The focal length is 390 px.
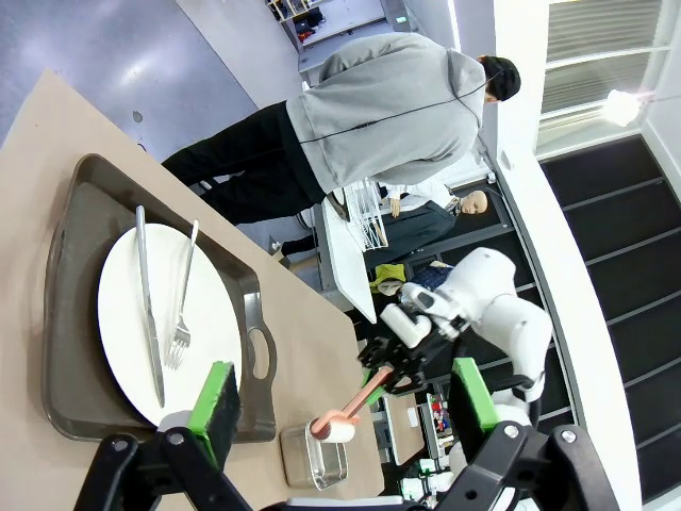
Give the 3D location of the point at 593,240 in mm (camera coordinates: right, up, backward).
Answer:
(2624, 219, -3408)

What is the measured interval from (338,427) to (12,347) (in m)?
0.525

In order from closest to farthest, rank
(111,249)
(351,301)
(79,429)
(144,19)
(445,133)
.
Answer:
(79,429) < (111,249) < (445,133) < (351,301) < (144,19)

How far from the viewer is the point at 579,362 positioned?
315.0 centimetres

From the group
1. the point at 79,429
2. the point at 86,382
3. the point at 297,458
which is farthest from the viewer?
the point at 297,458

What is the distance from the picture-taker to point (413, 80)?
103.9 centimetres

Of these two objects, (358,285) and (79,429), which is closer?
(79,429)

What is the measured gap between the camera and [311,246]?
3359mm

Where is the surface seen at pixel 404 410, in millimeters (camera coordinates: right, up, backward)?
(423, -962, -2353)

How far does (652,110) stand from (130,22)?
4.830m

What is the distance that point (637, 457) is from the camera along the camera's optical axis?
2.556m

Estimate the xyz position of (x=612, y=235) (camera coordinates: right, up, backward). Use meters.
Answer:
(2.826, 0.263, -3.311)

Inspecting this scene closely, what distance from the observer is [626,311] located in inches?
119.90

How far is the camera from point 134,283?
1.237 feet

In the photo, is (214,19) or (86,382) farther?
(214,19)

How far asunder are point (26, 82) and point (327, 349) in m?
1.479

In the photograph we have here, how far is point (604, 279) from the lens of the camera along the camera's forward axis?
3.241 meters

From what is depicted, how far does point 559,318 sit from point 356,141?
3.208m

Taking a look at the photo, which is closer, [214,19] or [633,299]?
[214,19]

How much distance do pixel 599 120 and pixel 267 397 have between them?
15.243ft

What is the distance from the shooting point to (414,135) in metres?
1.097

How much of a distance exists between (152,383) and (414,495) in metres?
1.926

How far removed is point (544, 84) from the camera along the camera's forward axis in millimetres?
3156
